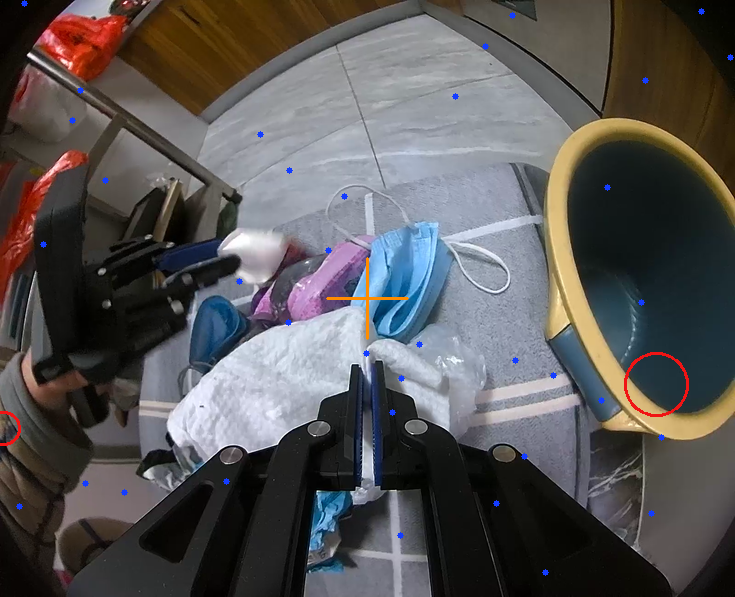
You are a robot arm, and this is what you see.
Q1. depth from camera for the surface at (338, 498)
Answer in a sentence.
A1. The picture puts the surface at (338, 498) at a depth of 0.130 m.

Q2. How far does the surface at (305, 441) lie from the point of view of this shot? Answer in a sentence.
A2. The surface at (305, 441) is at a depth of 0.072 m.

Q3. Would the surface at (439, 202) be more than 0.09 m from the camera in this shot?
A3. Yes.

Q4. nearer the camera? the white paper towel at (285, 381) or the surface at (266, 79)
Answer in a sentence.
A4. The nearer to the camera, of the white paper towel at (285, 381) and the surface at (266, 79), is the white paper towel at (285, 381).

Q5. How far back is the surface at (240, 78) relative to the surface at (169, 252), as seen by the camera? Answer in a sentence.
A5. The front-to-back separation from the surface at (169, 252) back to the surface at (240, 78) is 0.734 m.

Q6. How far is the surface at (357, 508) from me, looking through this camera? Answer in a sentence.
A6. The surface at (357, 508) appears at a camera distance of 0.178 m.

